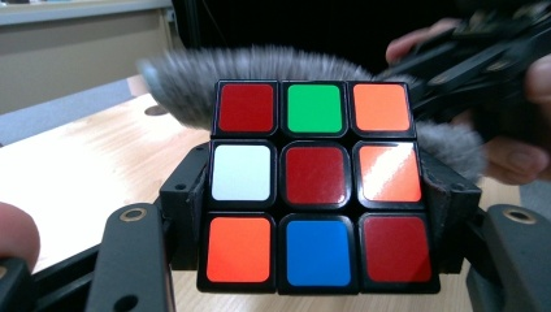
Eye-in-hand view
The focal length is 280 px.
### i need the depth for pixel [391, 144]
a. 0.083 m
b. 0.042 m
a

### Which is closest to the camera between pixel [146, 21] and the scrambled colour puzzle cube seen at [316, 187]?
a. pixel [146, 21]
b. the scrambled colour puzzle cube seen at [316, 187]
b

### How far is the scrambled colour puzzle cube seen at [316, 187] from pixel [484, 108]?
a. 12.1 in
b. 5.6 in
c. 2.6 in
b

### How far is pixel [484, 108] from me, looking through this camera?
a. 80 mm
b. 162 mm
b

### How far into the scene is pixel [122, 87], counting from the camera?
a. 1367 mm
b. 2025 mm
b

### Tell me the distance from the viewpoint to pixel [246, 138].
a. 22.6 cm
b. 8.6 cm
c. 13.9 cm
b

